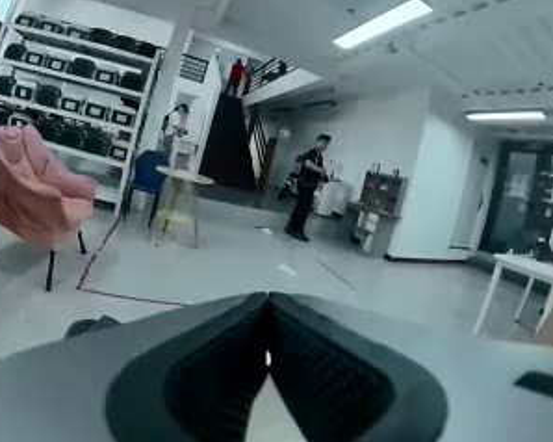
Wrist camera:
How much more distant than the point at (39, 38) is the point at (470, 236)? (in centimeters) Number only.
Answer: 279
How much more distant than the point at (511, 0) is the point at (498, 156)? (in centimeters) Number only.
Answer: 338
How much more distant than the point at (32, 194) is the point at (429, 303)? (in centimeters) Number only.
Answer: 161
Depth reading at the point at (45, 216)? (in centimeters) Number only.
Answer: 134
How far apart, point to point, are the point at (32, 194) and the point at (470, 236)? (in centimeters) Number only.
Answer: 646
